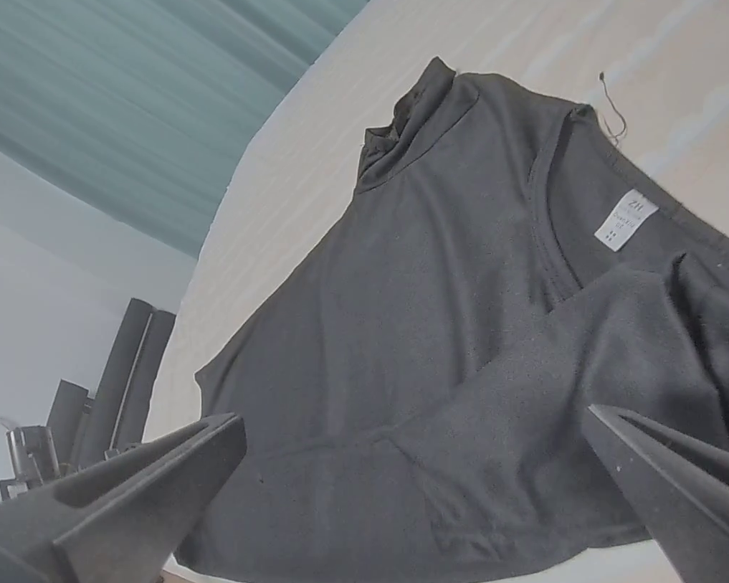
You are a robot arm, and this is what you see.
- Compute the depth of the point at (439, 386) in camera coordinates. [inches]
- 8.7 in
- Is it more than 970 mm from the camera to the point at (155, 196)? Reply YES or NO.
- YES
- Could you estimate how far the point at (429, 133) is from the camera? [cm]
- 34.2 cm
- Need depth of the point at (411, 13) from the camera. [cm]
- 59.1 cm
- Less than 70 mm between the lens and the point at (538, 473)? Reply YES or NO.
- NO
